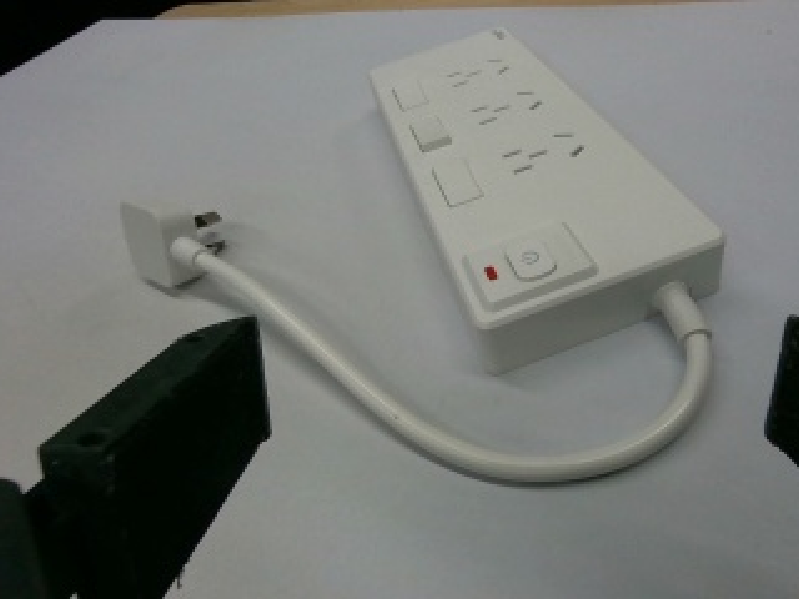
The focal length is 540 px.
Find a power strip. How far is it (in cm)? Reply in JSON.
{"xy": [568, 230], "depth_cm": 18.4}
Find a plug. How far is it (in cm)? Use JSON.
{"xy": [156, 223], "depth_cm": 22.6}
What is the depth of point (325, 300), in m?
0.224
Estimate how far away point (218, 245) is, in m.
0.262
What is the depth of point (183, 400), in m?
0.070
